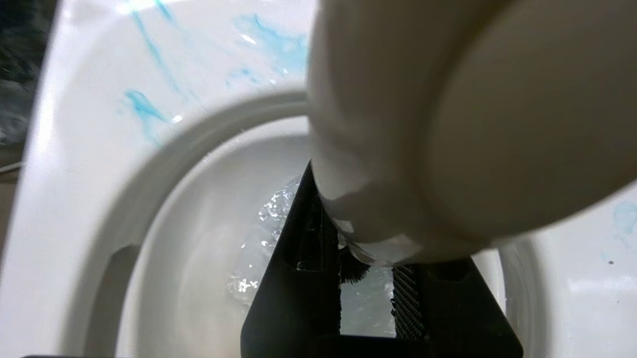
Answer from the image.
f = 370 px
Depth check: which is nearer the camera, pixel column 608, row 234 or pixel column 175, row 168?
Pixel column 608, row 234.

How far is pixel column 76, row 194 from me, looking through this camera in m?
0.217 meters.

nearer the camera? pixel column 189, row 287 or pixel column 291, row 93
Pixel column 291, row 93.

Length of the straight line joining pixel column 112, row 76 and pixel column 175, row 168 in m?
0.066 meters.

